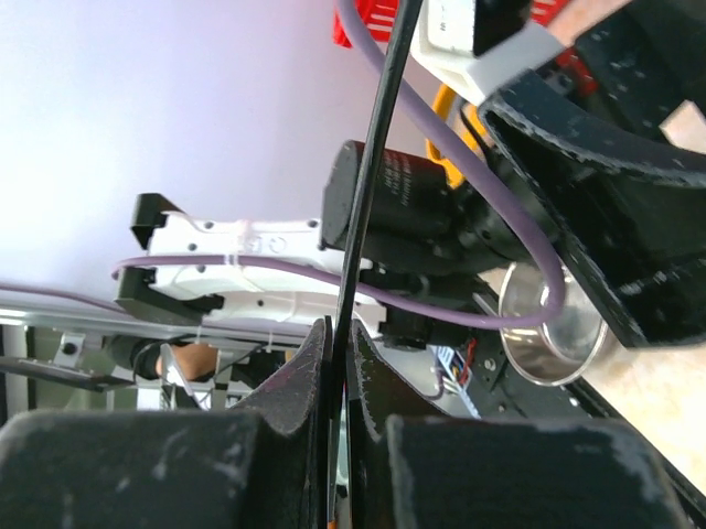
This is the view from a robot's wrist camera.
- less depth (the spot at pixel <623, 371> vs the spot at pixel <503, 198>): The spot at pixel <503, 198>
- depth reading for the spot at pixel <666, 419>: 31.9 centimetres
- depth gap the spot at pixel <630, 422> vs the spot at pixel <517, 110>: 21.2 centimetres
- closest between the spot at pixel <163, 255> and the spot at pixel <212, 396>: The spot at pixel <163, 255>
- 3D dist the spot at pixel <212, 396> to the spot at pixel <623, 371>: 77.4 centimetres
